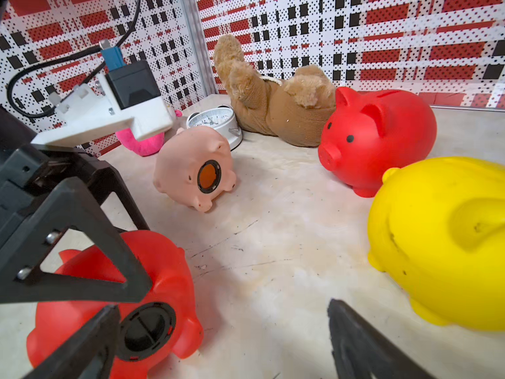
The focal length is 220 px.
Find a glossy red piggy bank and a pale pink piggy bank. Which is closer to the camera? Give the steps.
Glossy red piggy bank: at (381, 127), depth ≈ 22.2 cm
Pale pink piggy bank: at (193, 174), depth ≈ 28.3 cm
Comparison: 22.2 < 28.3
Closer: glossy red piggy bank
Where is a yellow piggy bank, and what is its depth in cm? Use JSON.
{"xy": [451, 225], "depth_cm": 13.3}
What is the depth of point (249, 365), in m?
0.181
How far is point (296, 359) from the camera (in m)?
0.177
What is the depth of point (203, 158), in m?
0.290
